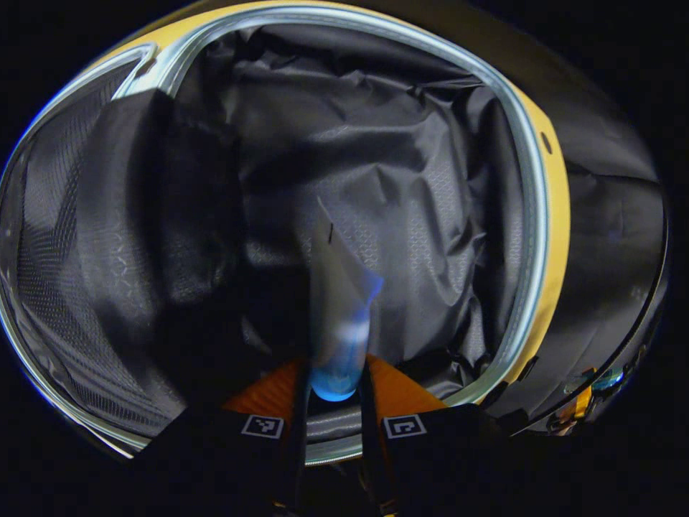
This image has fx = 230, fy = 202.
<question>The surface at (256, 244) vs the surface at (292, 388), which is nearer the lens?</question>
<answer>The surface at (292, 388) is the nearer one.</answer>
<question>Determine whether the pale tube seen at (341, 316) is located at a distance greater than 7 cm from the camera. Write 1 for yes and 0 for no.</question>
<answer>1</answer>
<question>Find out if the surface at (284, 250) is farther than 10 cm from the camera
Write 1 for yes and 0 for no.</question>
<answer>1</answer>
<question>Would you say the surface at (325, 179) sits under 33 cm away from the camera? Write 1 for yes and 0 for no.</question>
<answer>1</answer>
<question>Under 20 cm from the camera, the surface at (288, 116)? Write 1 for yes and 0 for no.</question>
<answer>1</answer>
